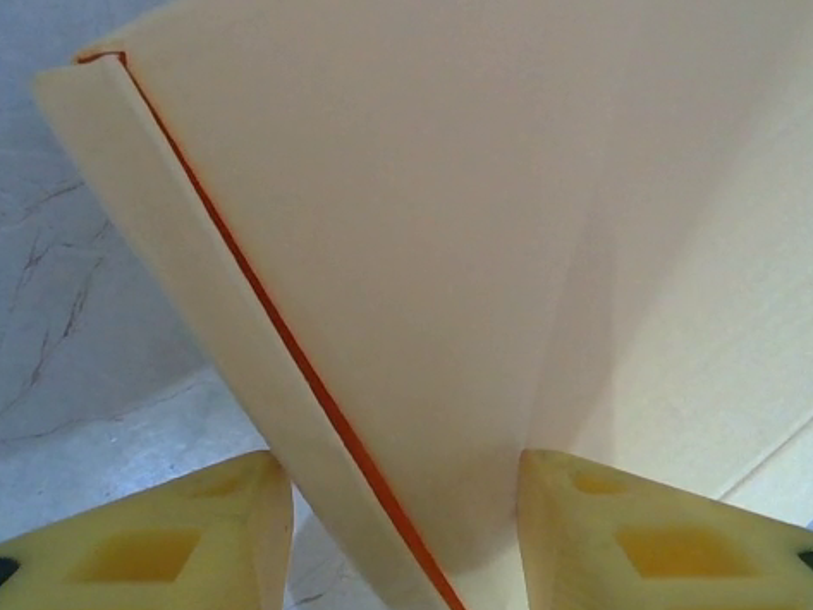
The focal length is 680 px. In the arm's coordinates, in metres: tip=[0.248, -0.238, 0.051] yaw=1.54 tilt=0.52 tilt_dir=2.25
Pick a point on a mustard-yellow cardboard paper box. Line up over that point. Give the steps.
Mustard-yellow cardboard paper box: at (566, 152)
Where the gripper would land: (403, 487)
Gap right in the picture ≈ 0.020 m
Gap up in the picture ≈ 0.046 m
Picture right, in the arm's axes = (cos(yaw), sin(yaw)) = (cos(1.54), sin(1.54)) = (0.031, 1.000)
Picture up, in the arm's axes = (-sin(yaw), cos(yaw)) = (-1.000, 0.031)
Move = gap right × picture right + gap up × picture up = 0.020 × (0.031, 1.000) + 0.046 × (-1.000, 0.031) = (-0.045, 0.021) m
New position = tip + move = (0.248, -0.238) + (-0.045, 0.021) = (0.203, -0.217) m
Distance to move = √((-0.045)² + 0.021²) = 0.050 m
Lined up already (within 0.02 m)? 0.050 ≥ 0.02, so no
